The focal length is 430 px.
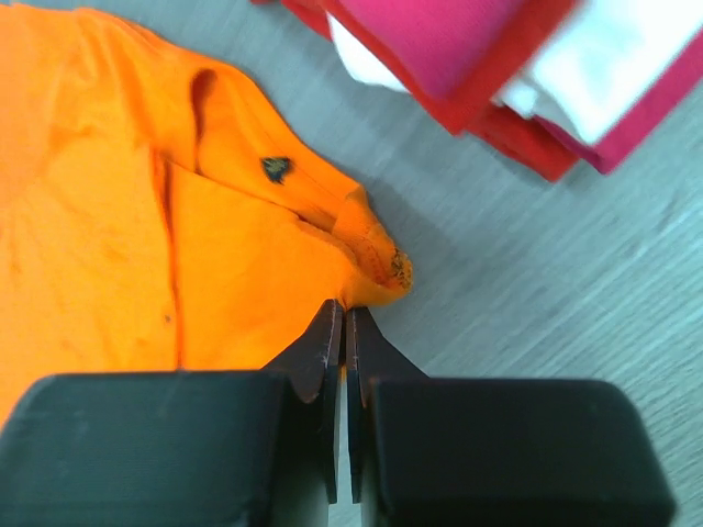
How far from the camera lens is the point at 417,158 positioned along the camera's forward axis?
0.197 metres

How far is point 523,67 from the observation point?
0.106 metres

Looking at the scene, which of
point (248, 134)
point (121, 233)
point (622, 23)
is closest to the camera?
point (622, 23)

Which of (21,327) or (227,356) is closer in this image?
(227,356)

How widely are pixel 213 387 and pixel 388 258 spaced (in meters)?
0.141

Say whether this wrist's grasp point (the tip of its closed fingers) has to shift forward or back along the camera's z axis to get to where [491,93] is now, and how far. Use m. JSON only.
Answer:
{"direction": "back", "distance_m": 0.043}

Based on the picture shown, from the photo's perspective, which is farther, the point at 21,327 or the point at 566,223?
the point at 21,327

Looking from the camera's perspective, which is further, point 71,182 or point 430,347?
point 71,182

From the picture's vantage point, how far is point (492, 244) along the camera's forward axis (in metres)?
0.184

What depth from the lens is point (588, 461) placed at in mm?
31

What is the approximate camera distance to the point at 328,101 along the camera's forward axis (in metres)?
0.214

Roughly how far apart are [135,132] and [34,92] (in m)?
0.115

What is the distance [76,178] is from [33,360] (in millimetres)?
151

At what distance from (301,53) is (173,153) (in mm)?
95

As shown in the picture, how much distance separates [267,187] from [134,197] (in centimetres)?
10.0

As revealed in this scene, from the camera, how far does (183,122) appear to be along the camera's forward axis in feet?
0.791

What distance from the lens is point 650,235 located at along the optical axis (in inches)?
6.28

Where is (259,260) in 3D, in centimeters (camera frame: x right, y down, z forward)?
(-4.8, -0.1, 22.3)

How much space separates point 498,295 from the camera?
0.604 ft

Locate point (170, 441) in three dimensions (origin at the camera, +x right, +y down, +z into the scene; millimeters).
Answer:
(-13, 13, 31)

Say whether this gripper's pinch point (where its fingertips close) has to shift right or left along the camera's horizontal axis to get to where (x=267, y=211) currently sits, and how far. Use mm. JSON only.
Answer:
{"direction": "left", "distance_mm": 41}

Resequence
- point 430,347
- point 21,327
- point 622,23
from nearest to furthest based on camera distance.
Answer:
1. point 622,23
2. point 430,347
3. point 21,327

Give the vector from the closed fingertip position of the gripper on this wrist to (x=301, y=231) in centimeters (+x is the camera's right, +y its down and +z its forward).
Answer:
(-2.0, -3.2, 4.3)

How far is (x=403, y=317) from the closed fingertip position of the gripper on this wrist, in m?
0.061

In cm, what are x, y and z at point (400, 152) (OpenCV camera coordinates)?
(2.2, -5.2, 20.0)

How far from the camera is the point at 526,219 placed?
178 mm

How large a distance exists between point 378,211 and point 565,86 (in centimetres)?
10.5
